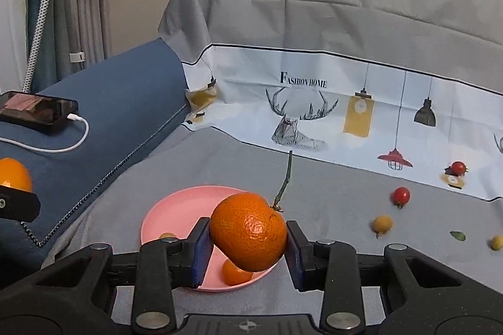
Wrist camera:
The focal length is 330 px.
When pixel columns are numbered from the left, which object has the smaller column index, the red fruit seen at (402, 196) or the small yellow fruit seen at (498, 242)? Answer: the red fruit
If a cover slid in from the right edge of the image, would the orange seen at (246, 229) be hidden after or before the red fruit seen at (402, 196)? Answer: after
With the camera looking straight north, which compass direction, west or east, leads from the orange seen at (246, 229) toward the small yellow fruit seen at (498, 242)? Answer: east
